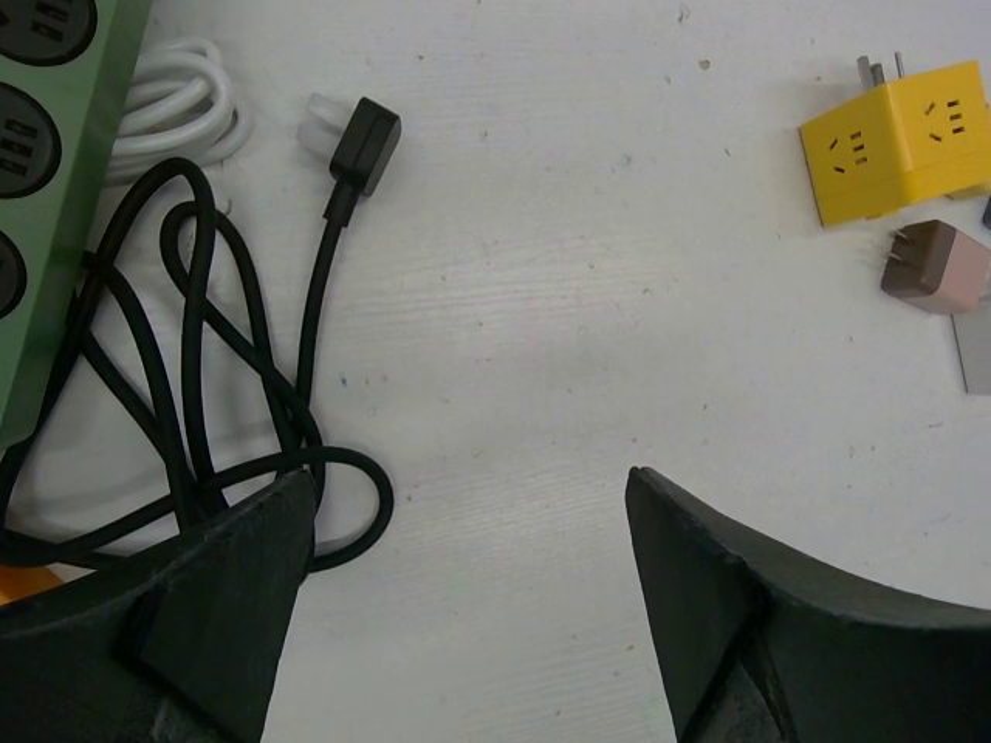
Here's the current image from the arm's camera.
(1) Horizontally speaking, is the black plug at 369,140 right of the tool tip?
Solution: no
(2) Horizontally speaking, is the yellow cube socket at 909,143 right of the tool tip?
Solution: yes
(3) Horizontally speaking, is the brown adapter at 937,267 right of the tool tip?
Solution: yes
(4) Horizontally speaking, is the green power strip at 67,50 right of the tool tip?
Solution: no
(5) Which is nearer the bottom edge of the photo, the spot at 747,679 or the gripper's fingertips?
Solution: the spot at 747,679
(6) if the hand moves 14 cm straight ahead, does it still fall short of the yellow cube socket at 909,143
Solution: yes
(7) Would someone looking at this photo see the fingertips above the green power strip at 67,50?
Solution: no
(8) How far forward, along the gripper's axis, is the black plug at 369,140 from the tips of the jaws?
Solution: 6.1 in
